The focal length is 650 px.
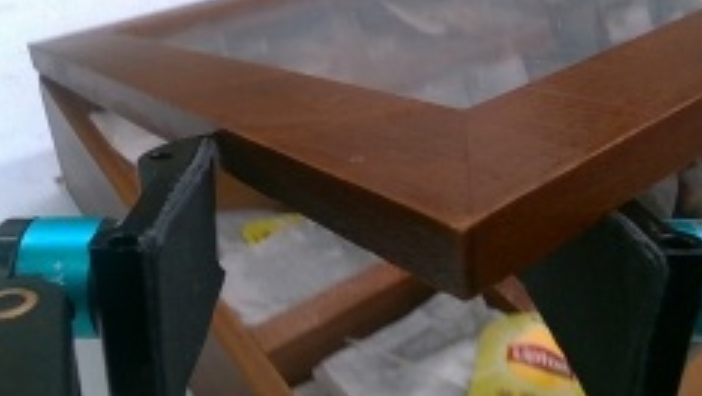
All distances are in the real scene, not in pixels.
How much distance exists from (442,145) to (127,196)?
0.362ft

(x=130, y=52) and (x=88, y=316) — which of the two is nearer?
(x=88, y=316)

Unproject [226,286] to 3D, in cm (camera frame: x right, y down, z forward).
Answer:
(-3.2, 2.2, 16.4)

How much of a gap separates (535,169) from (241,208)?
13.7cm

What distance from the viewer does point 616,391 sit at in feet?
0.267

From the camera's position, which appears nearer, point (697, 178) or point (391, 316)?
point (391, 316)

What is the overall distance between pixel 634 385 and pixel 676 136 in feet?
0.112

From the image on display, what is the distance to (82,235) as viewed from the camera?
78 mm

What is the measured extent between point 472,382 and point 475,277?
75 millimetres

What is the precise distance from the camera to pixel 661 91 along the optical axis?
0.312 feet

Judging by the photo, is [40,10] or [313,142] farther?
[40,10]

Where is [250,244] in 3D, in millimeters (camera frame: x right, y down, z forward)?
(-29, 13, 187)

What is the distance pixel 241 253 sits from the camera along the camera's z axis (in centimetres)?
18.0

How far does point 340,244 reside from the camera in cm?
19.0

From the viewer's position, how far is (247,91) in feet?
0.401

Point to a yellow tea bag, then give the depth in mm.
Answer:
[538, 379], 138 mm

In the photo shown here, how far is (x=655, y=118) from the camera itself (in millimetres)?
87

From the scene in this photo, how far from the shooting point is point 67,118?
19.6cm
